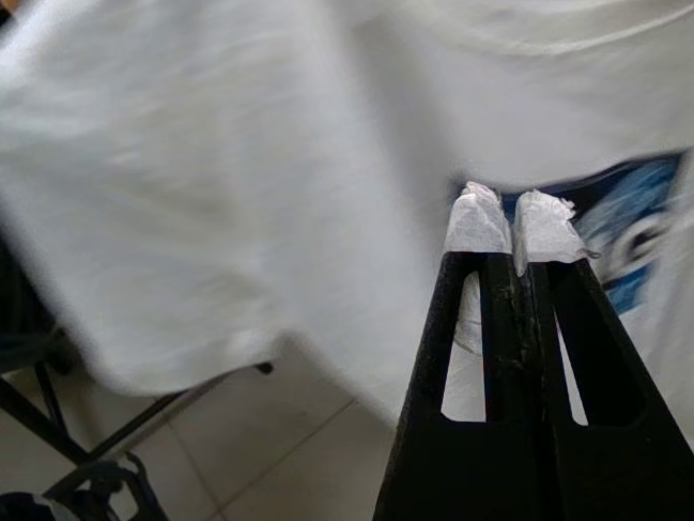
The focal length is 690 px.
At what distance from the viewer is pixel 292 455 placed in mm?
1444

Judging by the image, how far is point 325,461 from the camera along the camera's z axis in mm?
1413

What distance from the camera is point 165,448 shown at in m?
1.540

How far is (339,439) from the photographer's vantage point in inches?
56.38

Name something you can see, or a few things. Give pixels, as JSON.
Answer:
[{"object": "garment", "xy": [297, 116]}]

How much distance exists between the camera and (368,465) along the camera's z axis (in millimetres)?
1378

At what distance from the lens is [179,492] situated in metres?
1.470

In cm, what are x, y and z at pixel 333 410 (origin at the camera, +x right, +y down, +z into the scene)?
(-2.4, 31.1, 147.6)

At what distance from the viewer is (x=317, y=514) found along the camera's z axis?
4.444 ft

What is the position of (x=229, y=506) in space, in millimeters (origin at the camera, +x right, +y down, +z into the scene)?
(-225, 482, 1421)

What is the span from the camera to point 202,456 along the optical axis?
59.17 inches
